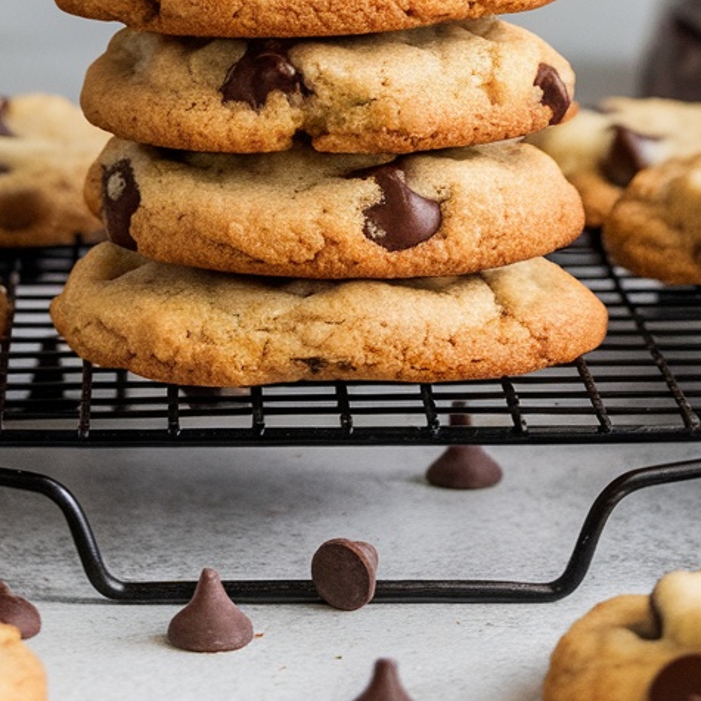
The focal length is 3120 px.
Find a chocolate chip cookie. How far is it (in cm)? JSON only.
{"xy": [322, 323], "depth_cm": 52.0}
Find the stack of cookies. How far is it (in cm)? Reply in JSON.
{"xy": [320, 81], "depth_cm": 52.4}
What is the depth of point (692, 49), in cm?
71.0
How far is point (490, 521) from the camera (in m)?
0.538
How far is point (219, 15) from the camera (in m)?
0.522
